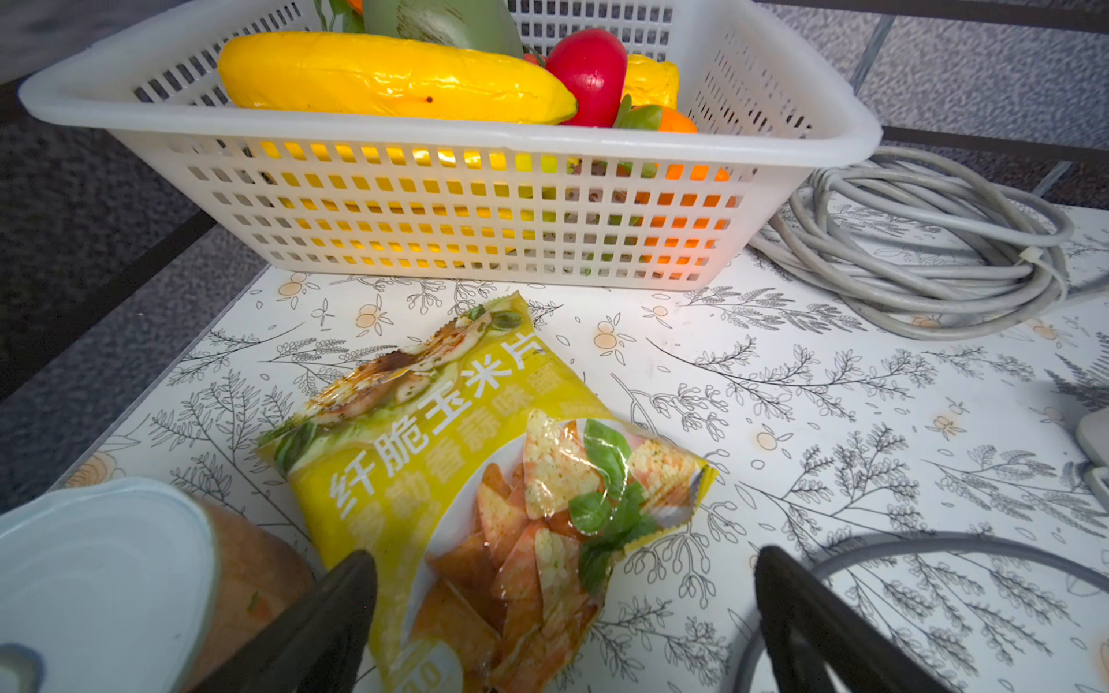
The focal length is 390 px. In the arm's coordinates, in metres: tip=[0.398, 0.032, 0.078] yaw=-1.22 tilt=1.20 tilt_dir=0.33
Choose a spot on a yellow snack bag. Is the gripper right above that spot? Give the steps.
Yellow snack bag: at (457, 457)
Where the gripper would land: (557, 597)
Error right in the picture ≈ -0.035 m
Error up in the picture ≈ 0.036 m
Picture right, in the arm's axes = (cos(yaw), sin(yaw)) = (cos(-1.22), sin(-1.22)) = (0.344, -0.939)
Picture up, in the arm's axes = (-sin(yaw), cos(yaw)) = (0.939, 0.344)
Move = error right * picture right + error up * picture up = -0.035 * (0.344, -0.939) + 0.036 * (0.939, 0.344) = (0.022, 0.045) m
New position = tip + move = (0.398, 0.032) + (0.022, 0.045) = (0.420, 0.077) m
Length of the move = sqrt(0.022^2 + 0.045^2) = 0.050 m
Lined up (within 0.02 m)? 0.050 >= 0.02, so no
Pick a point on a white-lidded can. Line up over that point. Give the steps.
White-lidded can: at (101, 576)
Where the gripper would land: (557, 597)
Error right in the picture ≈ -0.108 m
Error up in the picture ≈ -0.002 m
Picture right, in the arm's axes = (cos(yaw), sin(yaw)) = (cos(-1.22), sin(-1.22)) = (0.344, -0.939)
Picture up, in the arm's axes = (-sin(yaw), cos(yaw)) = (0.939, 0.344)
Move = error right * picture right + error up * picture up = -0.108 * (0.344, -0.939) + (-0.002) * (0.939, 0.344) = (-0.039, 0.101) m
New position = tip + move = (0.398, 0.032) + (-0.039, 0.101) = (0.359, 0.133) m
Length of the move = sqrt((-0.039)^2 + 0.101^2) = 0.108 m
Lined up to begin with (within 0.02 m)? 0.108 >= 0.02, so no
